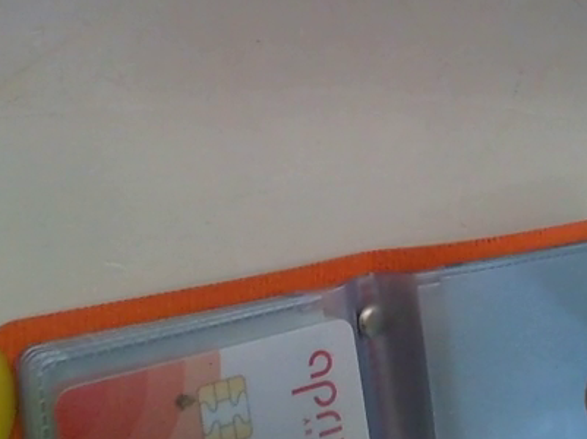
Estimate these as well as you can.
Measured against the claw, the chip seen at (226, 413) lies left.
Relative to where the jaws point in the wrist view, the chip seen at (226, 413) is 0.01 m down.
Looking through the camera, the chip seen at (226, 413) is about 0.10 m away.
